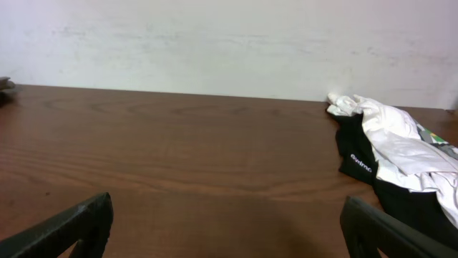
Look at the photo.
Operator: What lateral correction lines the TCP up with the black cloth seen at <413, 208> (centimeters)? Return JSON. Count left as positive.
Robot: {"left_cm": -24.5}
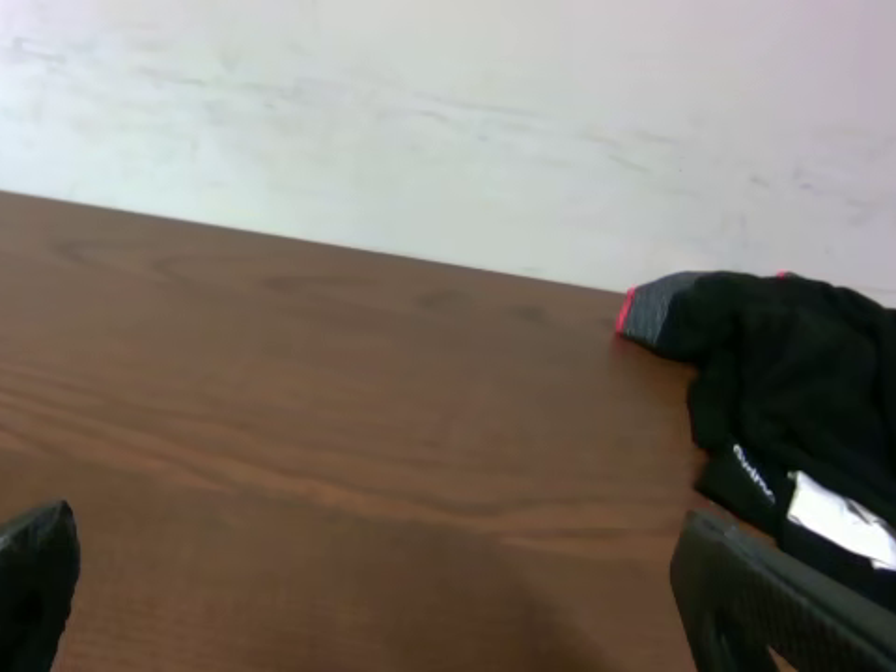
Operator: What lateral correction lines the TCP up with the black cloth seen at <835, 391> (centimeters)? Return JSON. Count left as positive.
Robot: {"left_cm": -30.2}
